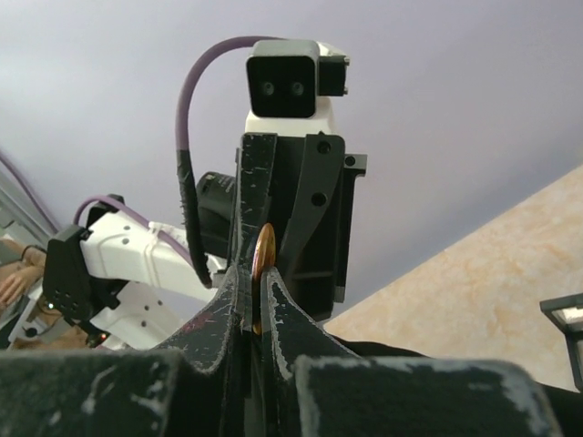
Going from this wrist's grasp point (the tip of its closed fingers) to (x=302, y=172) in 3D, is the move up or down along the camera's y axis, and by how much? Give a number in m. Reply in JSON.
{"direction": "up", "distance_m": 0.046}

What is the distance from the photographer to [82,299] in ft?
1.329

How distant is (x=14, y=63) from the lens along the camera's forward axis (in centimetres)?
65.2

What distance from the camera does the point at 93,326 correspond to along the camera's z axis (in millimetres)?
443

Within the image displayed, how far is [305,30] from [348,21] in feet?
0.227

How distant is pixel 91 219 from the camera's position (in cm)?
41.7

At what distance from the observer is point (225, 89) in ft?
2.199

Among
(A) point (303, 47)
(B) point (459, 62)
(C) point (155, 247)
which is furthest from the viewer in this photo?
(B) point (459, 62)

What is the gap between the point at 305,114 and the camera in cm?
25.0

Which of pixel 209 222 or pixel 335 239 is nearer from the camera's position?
pixel 335 239

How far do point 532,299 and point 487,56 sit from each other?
1.288 feet

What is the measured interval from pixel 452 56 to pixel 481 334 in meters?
0.436

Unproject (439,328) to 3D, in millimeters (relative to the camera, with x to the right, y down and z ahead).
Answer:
(211, 158, 575)

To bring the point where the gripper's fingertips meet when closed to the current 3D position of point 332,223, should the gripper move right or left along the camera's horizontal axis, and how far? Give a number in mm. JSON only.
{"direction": "right", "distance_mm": 35}

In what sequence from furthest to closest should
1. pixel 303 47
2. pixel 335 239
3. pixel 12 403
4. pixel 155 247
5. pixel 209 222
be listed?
pixel 155 247 > pixel 209 222 > pixel 303 47 > pixel 335 239 > pixel 12 403

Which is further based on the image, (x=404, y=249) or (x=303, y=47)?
(x=404, y=249)

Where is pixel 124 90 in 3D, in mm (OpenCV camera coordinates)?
(-292, -224, 670)

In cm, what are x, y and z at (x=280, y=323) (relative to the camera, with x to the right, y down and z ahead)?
(-0.3, 2.4, 8.9)

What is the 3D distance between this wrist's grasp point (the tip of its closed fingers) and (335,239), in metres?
0.072

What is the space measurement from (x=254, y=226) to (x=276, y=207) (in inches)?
1.00

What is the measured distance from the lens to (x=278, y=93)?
242mm

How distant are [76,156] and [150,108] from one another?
0.176 meters

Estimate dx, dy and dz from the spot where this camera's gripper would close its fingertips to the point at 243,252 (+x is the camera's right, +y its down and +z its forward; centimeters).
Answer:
(-1.0, -0.5, 4.2)

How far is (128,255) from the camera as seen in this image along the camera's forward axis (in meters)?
0.373

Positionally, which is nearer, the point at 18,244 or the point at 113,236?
the point at 113,236

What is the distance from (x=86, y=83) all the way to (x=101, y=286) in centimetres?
42.9

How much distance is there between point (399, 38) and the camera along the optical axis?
2.121 feet
